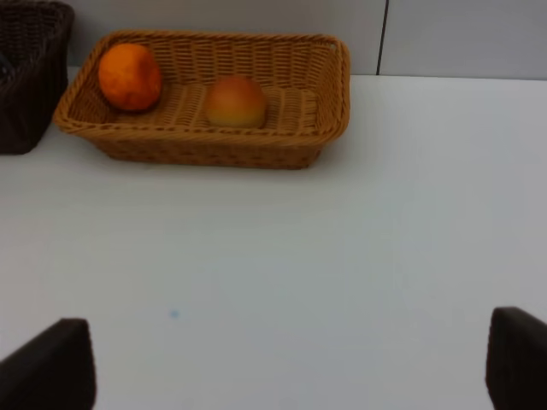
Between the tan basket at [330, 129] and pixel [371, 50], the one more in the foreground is the tan basket at [330, 129].
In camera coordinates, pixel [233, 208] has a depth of 51.0cm.
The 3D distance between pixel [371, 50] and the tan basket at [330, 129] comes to 19.7cm.
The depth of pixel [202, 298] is 43.9cm.
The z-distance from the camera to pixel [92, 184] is 54.2cm.
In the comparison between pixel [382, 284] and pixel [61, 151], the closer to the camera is pixel [382, 284].
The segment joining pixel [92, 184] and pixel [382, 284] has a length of 31.3cm.
